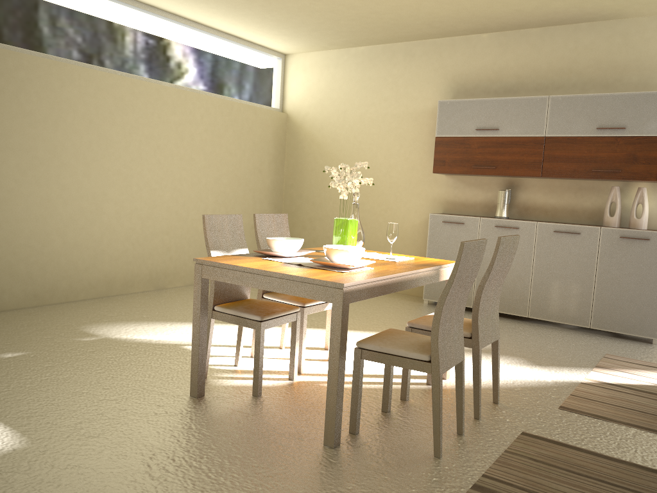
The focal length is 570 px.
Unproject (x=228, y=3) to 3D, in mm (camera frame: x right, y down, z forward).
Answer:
(-996, -2424, 5679)

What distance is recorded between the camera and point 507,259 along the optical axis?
322cm

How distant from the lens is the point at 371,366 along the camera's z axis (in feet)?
13.1

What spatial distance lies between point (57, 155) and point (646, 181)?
17.5ft

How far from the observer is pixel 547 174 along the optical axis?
556 centimetres

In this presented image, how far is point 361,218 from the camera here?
718 cm

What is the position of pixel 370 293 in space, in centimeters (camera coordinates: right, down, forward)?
(21, 23, 282)

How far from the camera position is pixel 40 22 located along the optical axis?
5.02 m

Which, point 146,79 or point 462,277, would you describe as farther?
point 146,79

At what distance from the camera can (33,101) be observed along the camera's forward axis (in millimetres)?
4931

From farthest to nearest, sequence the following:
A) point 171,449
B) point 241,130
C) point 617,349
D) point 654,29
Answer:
point 241,130 → point 654,29 → point 617,349 → point 171,449

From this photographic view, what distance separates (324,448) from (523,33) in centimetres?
501

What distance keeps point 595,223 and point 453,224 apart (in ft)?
4.53

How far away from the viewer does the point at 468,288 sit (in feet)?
9.34

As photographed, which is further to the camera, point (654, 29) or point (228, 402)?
point (654, 29)

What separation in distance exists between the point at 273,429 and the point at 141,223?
374cm

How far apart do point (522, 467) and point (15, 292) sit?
14.3ft

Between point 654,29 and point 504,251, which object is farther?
point 654,29

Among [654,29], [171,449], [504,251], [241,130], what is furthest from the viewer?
[241,130]

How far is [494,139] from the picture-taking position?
230 inches

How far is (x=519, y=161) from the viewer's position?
5.71 metres

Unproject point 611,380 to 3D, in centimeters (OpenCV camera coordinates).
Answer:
(198, 94, 397)

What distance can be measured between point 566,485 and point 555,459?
0.82 feet
